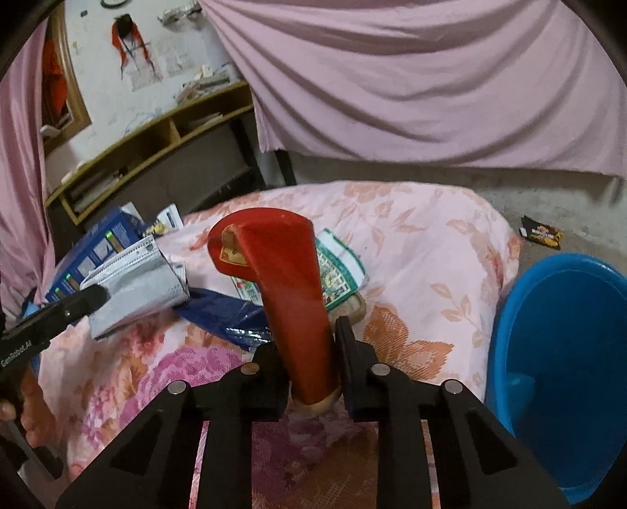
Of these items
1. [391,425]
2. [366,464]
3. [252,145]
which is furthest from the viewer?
[252,145]

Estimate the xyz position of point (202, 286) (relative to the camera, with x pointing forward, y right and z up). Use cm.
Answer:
(20.9, -10.2, -2.4)

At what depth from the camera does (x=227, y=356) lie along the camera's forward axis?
0.139 meters

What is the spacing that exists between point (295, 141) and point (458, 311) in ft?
3.654

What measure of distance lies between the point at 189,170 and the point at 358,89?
0.972 metres

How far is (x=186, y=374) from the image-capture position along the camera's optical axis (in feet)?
0.442

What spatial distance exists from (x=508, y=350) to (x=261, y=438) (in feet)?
0.672

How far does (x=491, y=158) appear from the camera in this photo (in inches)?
24.94

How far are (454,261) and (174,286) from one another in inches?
7.84

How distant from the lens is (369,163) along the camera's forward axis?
1.062 metres

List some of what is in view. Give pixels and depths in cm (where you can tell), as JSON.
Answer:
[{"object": "blue basin", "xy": [556, 372]}, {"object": "upright red wrapper", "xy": [282, 282], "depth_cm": 8.3}]

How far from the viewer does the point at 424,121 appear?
2.287 ft

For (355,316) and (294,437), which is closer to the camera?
(294,437)

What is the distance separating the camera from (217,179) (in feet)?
4.344

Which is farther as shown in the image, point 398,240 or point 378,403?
point 398,240

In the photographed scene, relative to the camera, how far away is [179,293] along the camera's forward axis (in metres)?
0.153

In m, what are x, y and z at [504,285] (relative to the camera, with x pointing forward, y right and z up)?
(0.186, 0.196, -0.025)

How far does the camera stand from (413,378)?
104 millimetres
